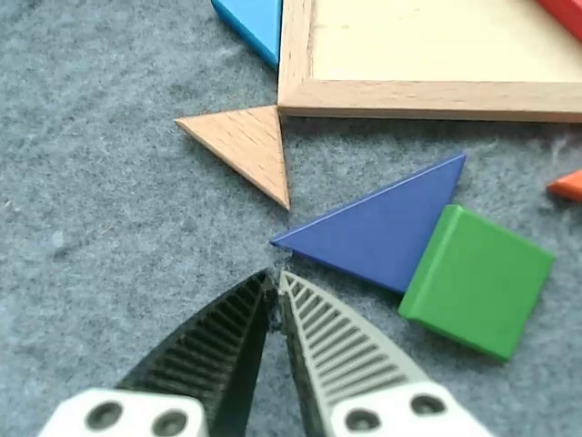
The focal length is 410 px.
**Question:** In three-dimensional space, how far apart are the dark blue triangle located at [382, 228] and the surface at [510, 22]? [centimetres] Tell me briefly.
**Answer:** Estimated: 8.0 centimeters.

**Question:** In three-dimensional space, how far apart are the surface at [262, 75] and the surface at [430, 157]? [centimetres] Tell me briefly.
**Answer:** Estimated: 6.4 centimeters.

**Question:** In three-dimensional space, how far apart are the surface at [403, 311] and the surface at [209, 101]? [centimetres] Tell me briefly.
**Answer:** Estimated: 9.4 centimeters.

